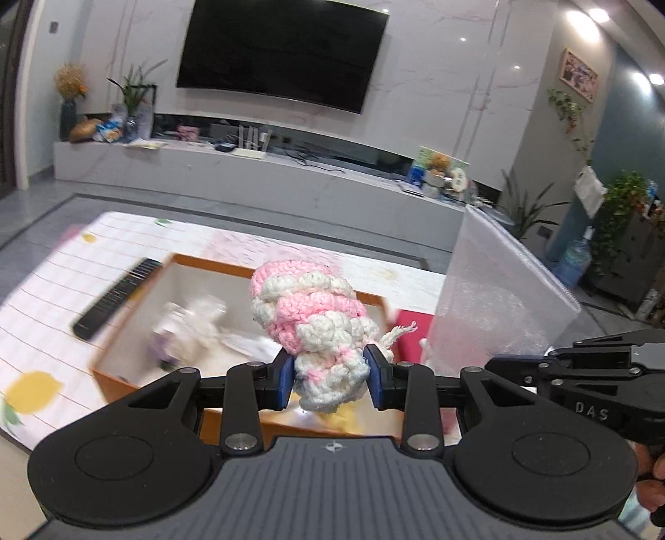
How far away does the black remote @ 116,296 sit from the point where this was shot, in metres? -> Close to 0.420 m.
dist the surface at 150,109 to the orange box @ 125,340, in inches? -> Approximately 83.8 in.
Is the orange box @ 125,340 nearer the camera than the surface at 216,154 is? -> Yes
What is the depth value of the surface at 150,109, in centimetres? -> About 165.7 cm.
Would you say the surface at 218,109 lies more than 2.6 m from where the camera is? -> No
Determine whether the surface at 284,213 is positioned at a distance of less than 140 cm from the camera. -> No
